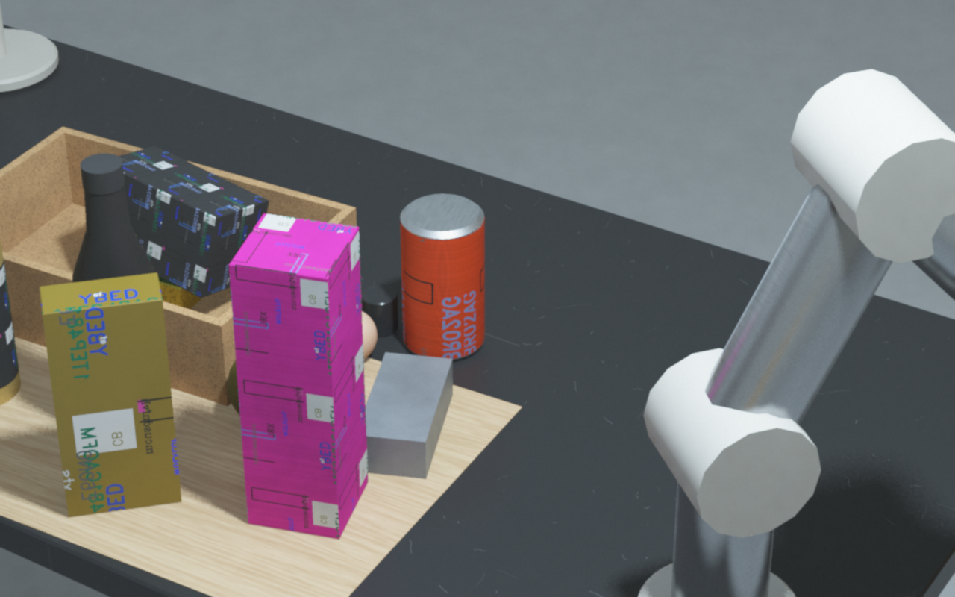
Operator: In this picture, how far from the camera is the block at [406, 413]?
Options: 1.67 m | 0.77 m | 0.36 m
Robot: 1.67 m
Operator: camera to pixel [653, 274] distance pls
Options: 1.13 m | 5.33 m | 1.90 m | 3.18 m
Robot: 1.90 m
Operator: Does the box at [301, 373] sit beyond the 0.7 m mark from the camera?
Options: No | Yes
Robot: Yes
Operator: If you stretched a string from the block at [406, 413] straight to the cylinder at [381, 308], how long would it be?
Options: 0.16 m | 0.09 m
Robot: 0.16 m
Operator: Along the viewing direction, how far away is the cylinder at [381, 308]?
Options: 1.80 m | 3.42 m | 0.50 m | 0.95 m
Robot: 1.80 m
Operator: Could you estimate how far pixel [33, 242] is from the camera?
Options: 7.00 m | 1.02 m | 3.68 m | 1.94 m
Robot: 1.94 m
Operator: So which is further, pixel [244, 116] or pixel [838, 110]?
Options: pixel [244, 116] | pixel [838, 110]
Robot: pixel [244, 116]
